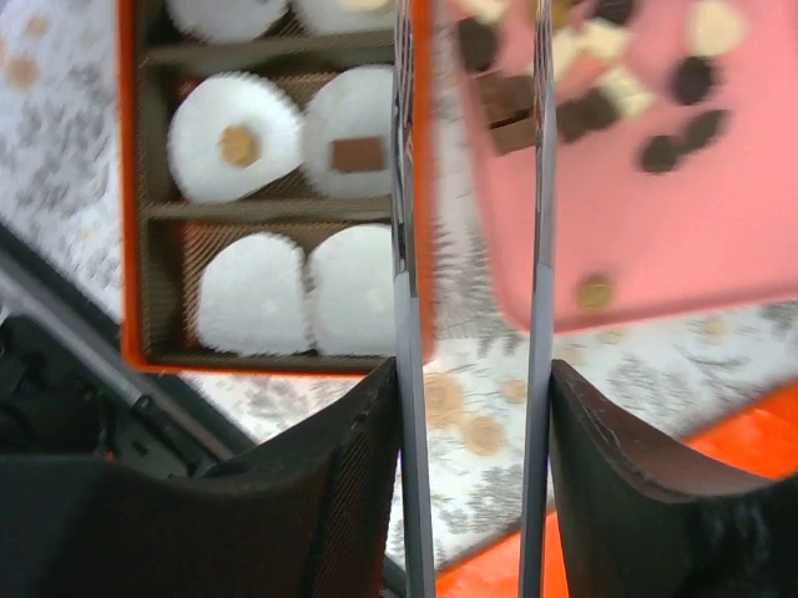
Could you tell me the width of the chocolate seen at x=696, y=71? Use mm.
25 mm

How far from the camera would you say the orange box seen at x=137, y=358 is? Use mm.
359 mm

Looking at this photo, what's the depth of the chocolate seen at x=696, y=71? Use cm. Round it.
33 cm

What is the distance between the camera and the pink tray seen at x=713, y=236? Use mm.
346 mm

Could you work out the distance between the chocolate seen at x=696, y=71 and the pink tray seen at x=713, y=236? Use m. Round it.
0.10 m

